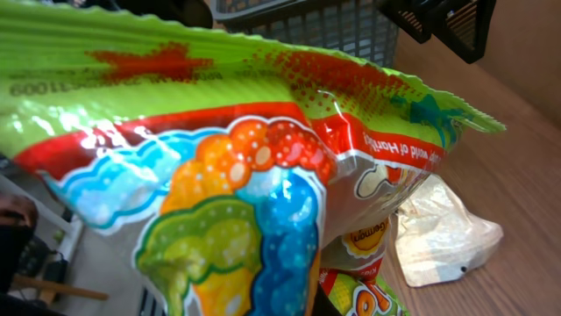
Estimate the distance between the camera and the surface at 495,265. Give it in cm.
41.0 cm.
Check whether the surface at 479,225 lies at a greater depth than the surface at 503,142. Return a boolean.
False
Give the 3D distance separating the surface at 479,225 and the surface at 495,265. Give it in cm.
6.7 cm.
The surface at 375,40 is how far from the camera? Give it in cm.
61.2 cm.
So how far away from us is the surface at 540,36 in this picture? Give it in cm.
57.6 cm.
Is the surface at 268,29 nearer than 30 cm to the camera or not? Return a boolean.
False
